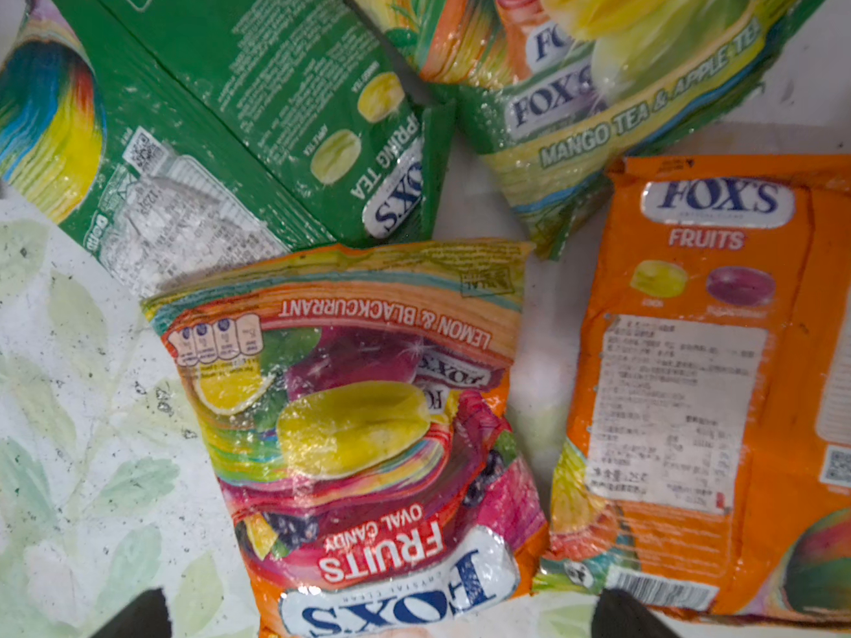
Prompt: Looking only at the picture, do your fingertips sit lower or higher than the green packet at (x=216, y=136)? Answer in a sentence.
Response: In the picture, the fingertips appear lower than the green packet at (x=216, y=136).

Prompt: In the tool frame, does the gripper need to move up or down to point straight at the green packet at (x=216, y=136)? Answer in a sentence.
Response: In the gripper's frame, pointing straight at the green packet at (x=216, y=136) requires the gripper to move up.

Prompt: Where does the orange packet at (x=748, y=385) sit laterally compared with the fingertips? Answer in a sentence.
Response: The left/right gap between the gripper fingers and the orange packet at (x=748, y=385) measures 11.5 centimetres to the right.

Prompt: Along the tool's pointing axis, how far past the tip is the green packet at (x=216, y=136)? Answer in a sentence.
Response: Along where the gripper points, the separation between its tips and the green packet at (x=216, y=136) is 9.1 centimetres.

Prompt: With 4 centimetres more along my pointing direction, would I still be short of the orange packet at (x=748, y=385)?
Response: yes

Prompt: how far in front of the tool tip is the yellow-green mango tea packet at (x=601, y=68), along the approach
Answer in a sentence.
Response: The gripper's remaining advance to be level with the yellow-green mango tea packet at (x=601, y=68) is 8.4 centimetres.

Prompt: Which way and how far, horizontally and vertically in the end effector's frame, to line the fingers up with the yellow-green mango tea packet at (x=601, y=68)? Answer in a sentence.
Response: In the gripper's own frame, pointing the fingers straight at the yellow-green mango tea packet at (x=601, y=68) calls for a shift of 6.1 centimetres to the right and 10.2 centimetres up.

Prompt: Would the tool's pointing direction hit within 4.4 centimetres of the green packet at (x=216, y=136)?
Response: no

